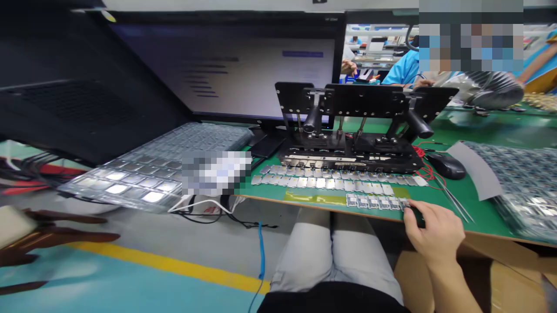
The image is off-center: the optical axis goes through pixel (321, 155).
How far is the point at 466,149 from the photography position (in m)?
0.37

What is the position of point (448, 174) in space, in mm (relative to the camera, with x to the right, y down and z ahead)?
(325, 64, 348)

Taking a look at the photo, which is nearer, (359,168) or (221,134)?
(359,168)

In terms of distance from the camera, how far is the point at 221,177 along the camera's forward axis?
1.135 feet

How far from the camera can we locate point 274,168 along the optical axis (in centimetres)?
36.5

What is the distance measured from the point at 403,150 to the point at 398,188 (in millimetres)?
122

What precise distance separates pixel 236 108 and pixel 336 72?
0.29 meters

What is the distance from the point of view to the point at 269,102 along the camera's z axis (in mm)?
346

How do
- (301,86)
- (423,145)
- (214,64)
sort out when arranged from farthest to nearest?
(423,145) > (214,64) > (301,86)

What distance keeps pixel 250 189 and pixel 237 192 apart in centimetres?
3.2

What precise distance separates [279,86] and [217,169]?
296mm

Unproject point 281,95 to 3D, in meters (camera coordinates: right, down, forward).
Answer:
(-0.082, -0.162, 0.278)

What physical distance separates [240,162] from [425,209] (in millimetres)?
450

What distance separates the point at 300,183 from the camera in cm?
32.8

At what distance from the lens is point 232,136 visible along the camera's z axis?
0.42 metres

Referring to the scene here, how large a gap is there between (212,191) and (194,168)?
8.6 cm

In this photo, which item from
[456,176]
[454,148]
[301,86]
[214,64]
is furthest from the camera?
[454,148]

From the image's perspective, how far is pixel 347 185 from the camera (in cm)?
32.6

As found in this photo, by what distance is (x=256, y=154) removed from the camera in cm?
38.8

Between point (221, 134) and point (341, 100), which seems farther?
point (221, 134)

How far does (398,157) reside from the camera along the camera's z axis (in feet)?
1.10

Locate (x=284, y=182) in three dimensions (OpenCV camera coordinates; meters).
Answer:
(-0.091, 0.088, 0.328)

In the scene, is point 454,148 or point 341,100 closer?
point 341,100
